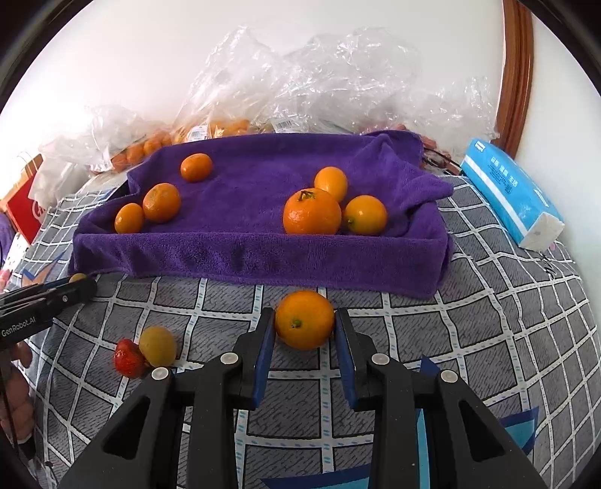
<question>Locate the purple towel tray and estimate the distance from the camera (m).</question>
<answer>(258, 259), 0.143 meters</answer>
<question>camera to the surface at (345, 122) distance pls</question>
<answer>~0.294 meters</answer>
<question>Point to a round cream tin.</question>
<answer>I don't see the round cream tin anywhere in the frame.</answer>
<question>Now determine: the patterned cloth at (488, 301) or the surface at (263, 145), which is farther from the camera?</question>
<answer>The surface at (263, 145)</answer>
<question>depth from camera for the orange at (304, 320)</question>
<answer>~0.104 meters</answer>
